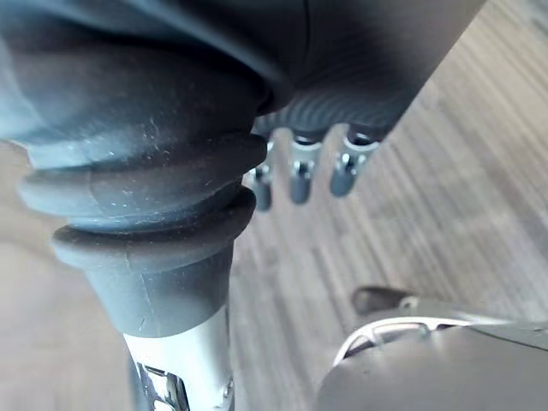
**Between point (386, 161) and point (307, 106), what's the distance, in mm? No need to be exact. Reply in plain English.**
It comes to 536 millimetres.

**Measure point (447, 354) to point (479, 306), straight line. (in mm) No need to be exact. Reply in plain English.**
I'd say 386 millimetres.

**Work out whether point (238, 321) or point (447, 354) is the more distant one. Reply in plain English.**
Farther: point (238, 321)

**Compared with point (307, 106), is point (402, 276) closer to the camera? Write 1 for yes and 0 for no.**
0

